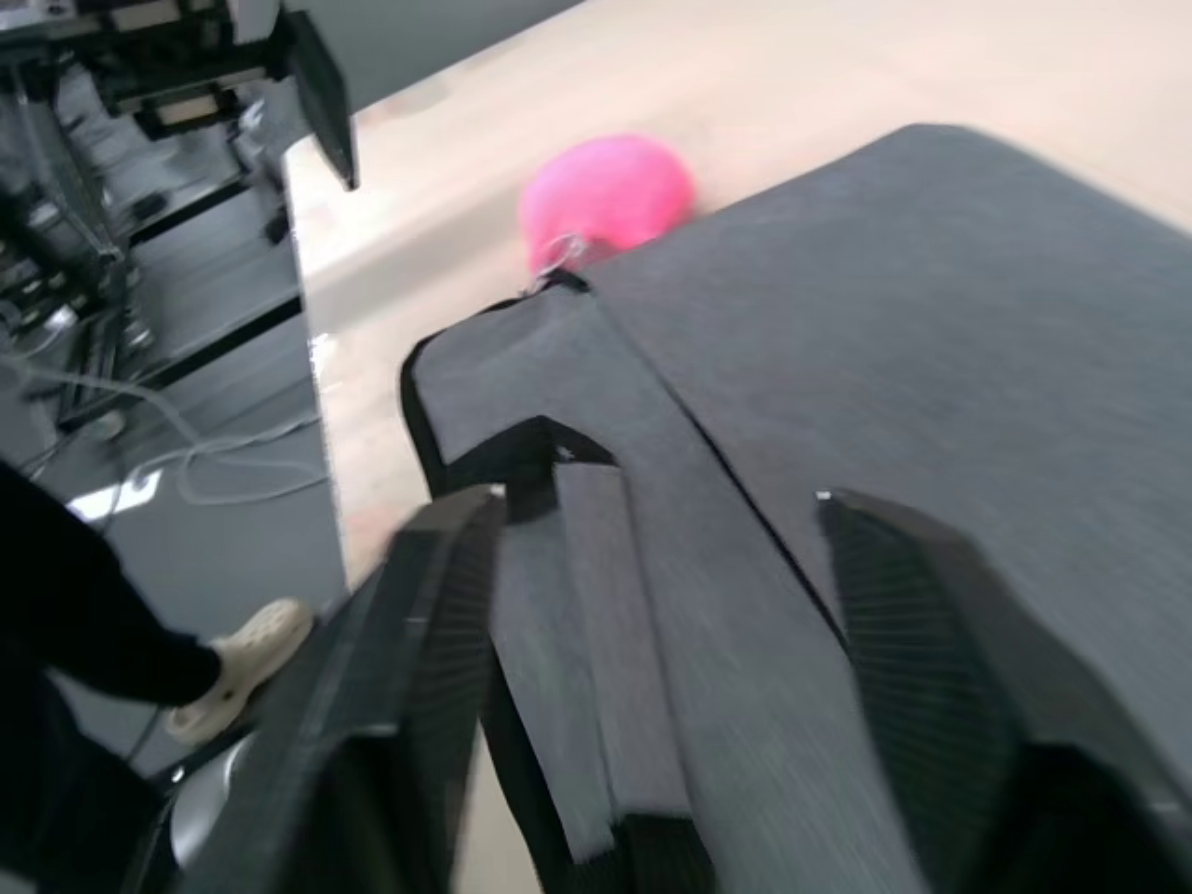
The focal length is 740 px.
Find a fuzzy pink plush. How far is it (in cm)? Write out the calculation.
Location: (615, 194)
Edge pixels: (521, 219), (688, 173)
Apparent size = sqrt((688 - 521)^2 + (219 - 173)^2) = 173 px
Actual size ≈ 8.8 cm
Distance = focal length * actual size / apparent size = 740 * 8.8 / 173 = 37.6 cm
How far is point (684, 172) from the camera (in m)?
0.37
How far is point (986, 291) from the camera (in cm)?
24.5
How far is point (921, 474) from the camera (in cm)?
20.7
